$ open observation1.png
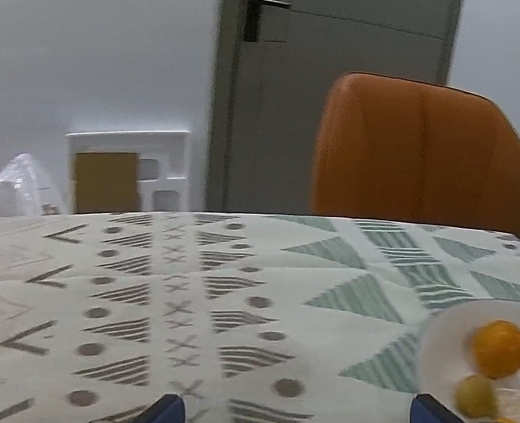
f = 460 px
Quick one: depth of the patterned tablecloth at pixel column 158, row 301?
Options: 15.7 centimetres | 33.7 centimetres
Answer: 33.7 centimetres
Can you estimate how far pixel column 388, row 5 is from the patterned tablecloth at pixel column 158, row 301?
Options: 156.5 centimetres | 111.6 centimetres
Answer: 156.5 centimetres
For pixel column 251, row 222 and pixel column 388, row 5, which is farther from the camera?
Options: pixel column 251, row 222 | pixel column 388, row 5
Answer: pixel column 388, row 5
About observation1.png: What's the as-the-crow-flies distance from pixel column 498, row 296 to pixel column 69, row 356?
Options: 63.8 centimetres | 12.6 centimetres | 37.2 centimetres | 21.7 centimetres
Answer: 37.2 centimetres
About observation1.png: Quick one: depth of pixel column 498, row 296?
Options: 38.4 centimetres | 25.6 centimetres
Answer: 38.4 centimetres
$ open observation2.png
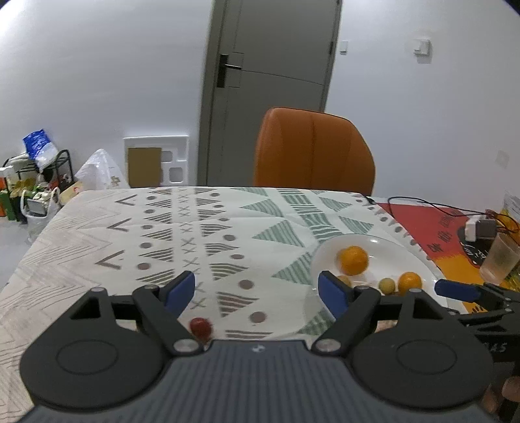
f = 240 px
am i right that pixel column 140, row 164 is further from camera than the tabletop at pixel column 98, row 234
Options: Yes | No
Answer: Yes
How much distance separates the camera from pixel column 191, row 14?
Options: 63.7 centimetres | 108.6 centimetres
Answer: 108.6 centimetres
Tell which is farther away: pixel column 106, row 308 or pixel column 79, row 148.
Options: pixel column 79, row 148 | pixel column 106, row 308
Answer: pixel column 79, row 148
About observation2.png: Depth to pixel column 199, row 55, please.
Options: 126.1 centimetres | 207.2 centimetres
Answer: 126.1 centimetres
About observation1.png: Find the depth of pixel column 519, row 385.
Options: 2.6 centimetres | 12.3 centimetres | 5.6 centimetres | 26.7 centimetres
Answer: 26.7 centimetres
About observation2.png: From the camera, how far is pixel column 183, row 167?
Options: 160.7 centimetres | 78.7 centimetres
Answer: 160.7 centimetres
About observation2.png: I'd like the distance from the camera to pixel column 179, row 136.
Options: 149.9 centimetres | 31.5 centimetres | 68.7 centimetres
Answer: 149.9 centimetres
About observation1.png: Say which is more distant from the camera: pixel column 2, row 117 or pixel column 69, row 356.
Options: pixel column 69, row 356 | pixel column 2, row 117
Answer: pixel column 2, row 117
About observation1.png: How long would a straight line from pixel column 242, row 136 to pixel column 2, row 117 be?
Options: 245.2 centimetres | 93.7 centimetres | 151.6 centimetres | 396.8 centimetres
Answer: 93.7 centimetres
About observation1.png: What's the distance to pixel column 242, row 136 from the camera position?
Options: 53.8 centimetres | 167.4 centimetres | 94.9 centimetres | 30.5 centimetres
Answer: 167.4 centimetres
